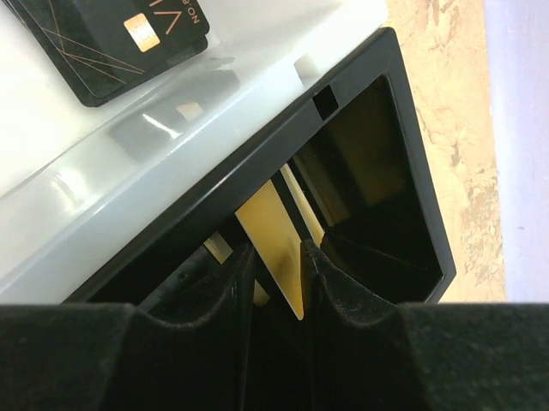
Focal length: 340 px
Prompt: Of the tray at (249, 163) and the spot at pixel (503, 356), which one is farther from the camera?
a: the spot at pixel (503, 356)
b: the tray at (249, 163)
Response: b

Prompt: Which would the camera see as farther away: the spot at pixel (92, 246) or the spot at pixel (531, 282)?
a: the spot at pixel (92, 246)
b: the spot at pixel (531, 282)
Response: b

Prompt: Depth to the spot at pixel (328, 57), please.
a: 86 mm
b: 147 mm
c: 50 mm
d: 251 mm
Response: a

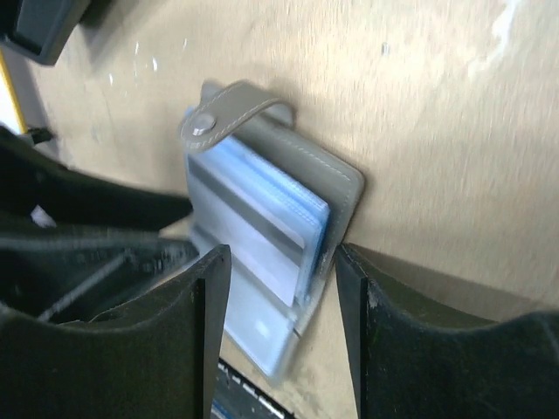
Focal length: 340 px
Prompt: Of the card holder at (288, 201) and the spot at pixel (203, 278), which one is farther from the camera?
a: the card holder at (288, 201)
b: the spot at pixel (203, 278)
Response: a

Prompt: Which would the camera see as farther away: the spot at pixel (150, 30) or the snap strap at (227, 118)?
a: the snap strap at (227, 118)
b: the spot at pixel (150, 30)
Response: b

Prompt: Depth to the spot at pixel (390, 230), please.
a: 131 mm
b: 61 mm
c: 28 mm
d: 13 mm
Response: a

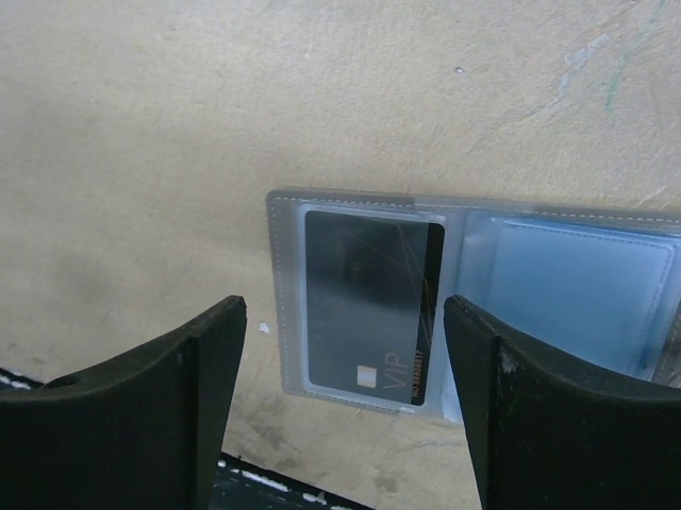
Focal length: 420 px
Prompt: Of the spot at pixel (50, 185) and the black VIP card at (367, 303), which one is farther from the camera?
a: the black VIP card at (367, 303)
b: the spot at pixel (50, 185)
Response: b

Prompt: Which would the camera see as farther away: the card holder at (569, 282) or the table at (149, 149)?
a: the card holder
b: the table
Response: b

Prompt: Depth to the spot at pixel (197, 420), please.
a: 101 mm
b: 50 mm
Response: a

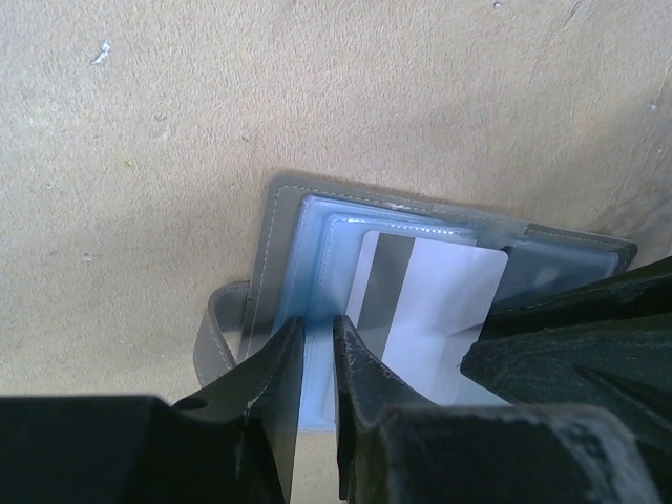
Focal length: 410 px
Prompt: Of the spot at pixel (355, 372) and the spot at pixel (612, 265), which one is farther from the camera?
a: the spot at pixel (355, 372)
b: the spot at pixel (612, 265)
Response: b

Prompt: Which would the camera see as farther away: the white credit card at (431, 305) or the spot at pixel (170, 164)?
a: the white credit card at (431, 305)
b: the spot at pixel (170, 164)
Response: a

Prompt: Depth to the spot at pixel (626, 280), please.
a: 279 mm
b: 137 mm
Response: b

